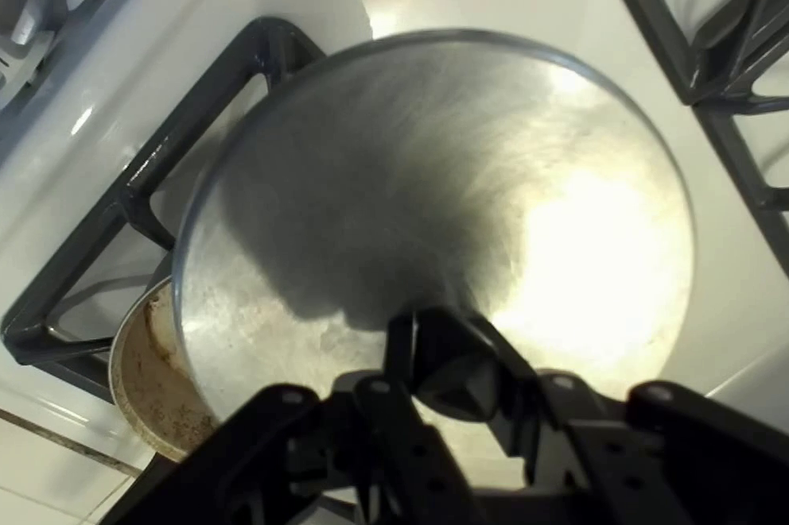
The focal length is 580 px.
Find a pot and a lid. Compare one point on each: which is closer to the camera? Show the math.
Pot: pixel (162, 380), depth: about 35.0 cm
Lid: pixel (334, 182), depth: about 15.4 cm
Comparison: 15.4 < 35.0
Closer: lid
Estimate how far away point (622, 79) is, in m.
0.36
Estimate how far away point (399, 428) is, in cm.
10.4
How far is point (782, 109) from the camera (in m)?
0.37
